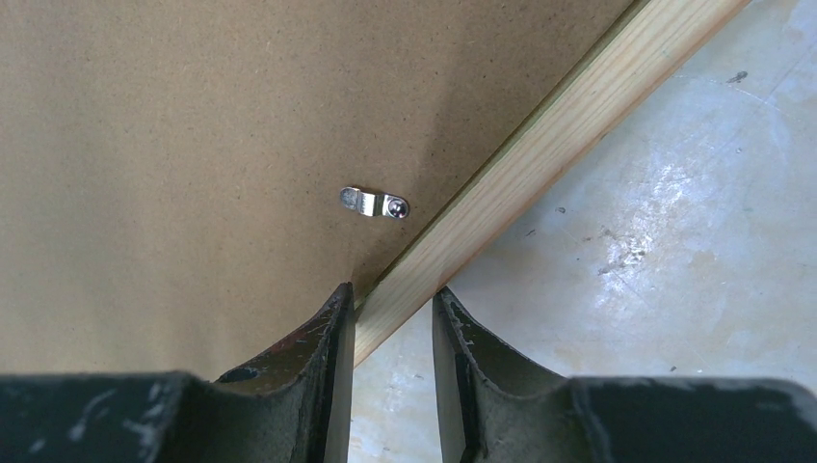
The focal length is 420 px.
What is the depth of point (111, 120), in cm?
16.2
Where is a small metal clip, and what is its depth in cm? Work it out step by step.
Location: (376, 204)
Edge pixels: (340, 197), (408, 211)
Size in the image = sqrt((408 - 340)^2 + (211 - 197)^2) = 69 px
Actual size: about 2.4 cm
Depth = focal length * actual size / size in the image = 420 * 2.4 / 69 = 14.6 cm
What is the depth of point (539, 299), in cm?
14.4
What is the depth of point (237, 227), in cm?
16.2
